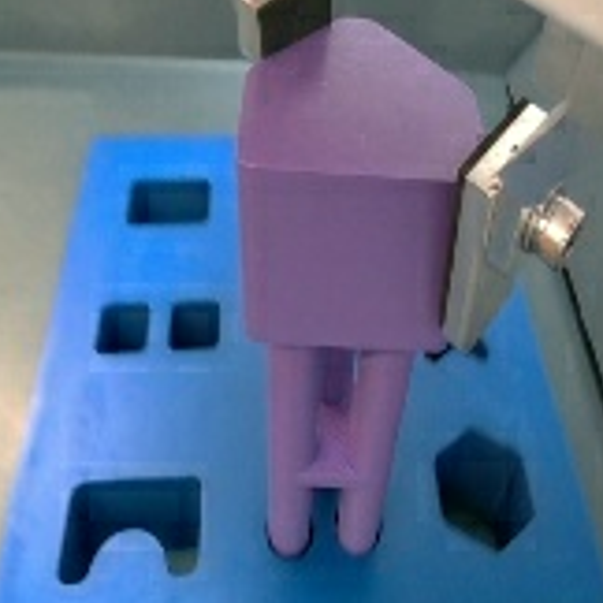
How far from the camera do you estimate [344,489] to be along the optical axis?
0.190 metres

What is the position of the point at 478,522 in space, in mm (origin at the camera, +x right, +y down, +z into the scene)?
(87, 81, 275)

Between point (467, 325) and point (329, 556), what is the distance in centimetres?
12.0

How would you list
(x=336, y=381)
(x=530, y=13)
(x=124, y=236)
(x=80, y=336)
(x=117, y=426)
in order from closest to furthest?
(x=336, y=381)
(x=117, y=426)
(x=80, y=336)
(x=124, y=236)
(x=530, y=13)

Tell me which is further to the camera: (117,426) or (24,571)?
(117,426)

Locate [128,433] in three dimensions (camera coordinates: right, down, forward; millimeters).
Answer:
(-73, 42, 251)

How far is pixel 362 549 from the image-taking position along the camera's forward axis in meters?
0.218

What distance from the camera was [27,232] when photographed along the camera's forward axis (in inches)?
15.17

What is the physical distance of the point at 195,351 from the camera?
274mm

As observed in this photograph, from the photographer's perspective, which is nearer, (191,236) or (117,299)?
(117,299)

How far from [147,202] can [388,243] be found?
24.5cm

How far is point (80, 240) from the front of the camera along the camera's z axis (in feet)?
1.020

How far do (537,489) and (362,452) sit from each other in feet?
0.349

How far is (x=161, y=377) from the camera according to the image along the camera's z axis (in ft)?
0.873

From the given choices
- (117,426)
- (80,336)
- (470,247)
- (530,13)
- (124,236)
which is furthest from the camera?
(530,13)

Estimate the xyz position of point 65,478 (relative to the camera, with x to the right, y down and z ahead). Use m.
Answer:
(-0.095, 0.054, 0.240)

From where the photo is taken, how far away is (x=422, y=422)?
10.04 inches

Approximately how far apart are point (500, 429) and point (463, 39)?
0.301m

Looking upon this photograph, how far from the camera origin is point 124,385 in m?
0.264

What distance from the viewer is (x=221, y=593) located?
214mm

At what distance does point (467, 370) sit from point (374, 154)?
0.165 metres

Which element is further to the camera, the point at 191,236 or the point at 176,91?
the point at 176,91
